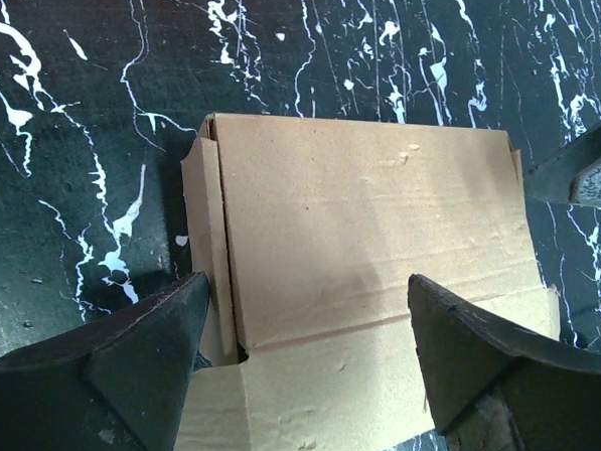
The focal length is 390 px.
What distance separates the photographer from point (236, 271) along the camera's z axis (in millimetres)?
140

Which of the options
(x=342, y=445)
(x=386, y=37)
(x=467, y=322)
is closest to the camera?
(x=467, y=322)

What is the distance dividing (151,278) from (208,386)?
0.209 feet

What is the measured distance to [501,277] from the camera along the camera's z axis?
7.69 inches

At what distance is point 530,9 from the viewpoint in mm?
330

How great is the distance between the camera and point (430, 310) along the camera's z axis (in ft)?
0.398

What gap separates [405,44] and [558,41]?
0.612 ft

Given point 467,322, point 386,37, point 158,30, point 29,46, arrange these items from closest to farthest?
point 467,322, point 29,46, point 158,30, point 386,37

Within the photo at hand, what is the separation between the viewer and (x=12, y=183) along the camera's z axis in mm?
162

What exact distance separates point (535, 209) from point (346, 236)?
0.762ft

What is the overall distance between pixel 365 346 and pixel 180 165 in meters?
0.120

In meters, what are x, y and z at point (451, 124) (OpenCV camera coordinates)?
(0.108, -0.072, 0.278)

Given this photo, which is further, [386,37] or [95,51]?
[386,37]

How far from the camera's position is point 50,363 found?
63mm

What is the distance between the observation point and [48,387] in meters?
0.061

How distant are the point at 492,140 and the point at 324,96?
0.098 m

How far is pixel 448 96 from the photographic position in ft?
0.912

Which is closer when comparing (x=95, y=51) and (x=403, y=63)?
(x=95, y=51)

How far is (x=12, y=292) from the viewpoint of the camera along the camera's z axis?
159 millimetres

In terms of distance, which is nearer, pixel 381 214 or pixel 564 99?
pixel 381 214

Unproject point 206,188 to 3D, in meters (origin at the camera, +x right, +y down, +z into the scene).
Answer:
(-0.034, -0.013, 0.143)

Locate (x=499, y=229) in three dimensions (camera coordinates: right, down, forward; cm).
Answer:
(10.5, 0.2, 20.2)

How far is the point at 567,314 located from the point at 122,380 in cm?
36.3
